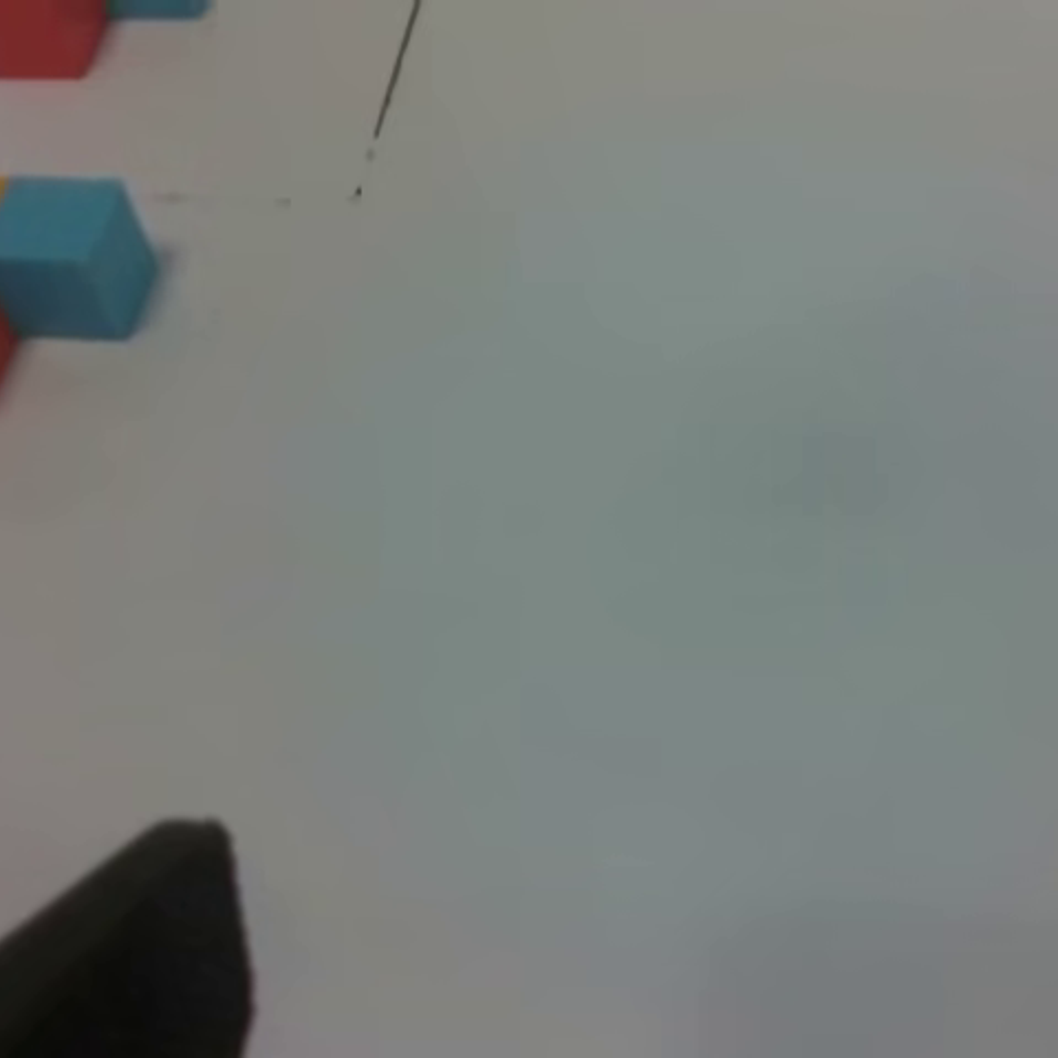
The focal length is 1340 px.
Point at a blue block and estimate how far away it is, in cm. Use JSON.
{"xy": [67, 258], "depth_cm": 43.8}
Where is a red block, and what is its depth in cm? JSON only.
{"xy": [27, 38], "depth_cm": 53.7}
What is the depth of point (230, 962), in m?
0.12
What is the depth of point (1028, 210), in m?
0.51
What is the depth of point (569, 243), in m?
0.50
